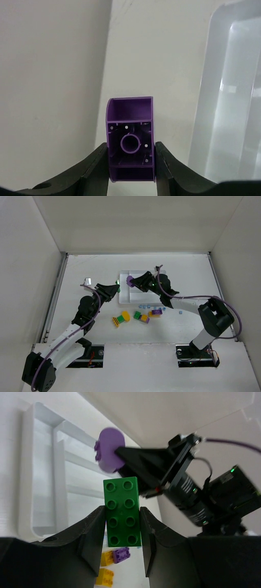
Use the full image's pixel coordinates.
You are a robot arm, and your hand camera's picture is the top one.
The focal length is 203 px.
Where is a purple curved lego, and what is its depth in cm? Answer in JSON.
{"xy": [130, 144], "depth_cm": 13.7}
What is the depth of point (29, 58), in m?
0.55
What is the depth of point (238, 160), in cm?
25.2
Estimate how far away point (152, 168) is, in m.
0.13
